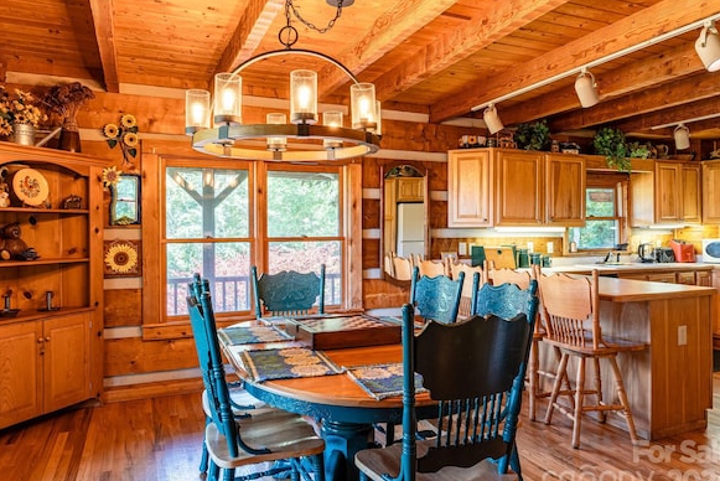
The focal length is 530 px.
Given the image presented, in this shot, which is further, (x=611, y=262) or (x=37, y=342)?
(x=611, y=262)

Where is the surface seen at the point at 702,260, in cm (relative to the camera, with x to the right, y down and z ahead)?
(420, 25, 651)

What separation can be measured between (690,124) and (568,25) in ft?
11.2

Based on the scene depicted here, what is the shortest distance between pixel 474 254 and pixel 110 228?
3.34m

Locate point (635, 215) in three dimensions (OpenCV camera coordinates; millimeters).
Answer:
(3243, -298, 6272)

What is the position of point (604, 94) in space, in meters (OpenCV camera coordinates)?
(1.98, -1.18, 4.33)

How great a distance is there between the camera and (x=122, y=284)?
13.9 feet

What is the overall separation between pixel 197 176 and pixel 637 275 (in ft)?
14.6

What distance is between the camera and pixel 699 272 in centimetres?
590

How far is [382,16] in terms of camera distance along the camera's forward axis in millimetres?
3203

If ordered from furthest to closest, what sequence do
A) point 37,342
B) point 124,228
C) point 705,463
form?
1. point 124,228
2. point 37,342
3. point 705,463

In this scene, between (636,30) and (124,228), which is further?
(124,228)

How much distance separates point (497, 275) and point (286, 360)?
5.85ft

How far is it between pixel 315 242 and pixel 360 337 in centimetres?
245

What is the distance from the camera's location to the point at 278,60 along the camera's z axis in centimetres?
407

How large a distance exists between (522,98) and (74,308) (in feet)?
13.9

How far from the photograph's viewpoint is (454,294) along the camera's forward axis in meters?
2.87

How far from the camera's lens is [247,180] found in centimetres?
465

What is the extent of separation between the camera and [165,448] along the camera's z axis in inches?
127

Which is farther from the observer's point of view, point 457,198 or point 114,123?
point 457,198

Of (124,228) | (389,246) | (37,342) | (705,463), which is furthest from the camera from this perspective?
(389,246)

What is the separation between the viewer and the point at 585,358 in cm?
344

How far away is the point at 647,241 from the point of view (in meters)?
6.51
